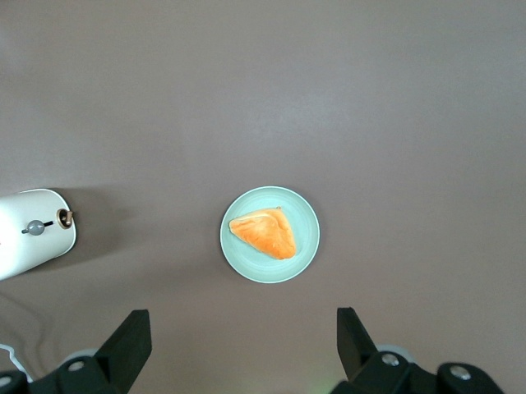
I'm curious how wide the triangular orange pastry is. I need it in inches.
3.7
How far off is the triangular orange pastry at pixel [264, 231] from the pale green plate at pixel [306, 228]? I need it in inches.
3.7
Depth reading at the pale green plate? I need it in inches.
25.7
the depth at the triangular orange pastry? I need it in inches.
24.2
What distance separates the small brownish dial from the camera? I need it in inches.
23.2
